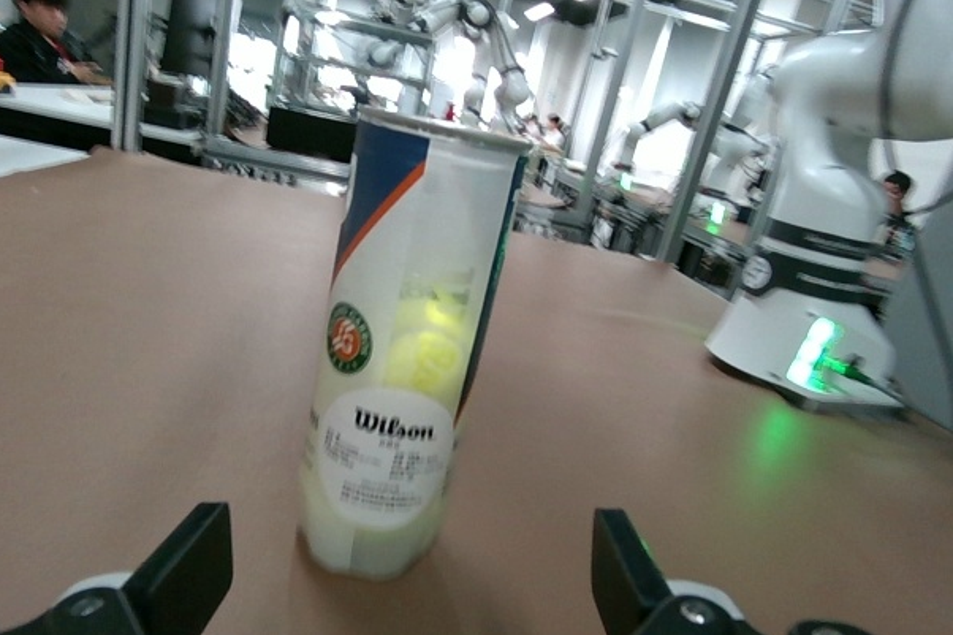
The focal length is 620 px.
the can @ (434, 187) lateral displacement from the gripper axis	Right by 4 millimetres
fingertips to the can along approach axis	71 millimetres
TCP vertical move in camera frame for the can	Up
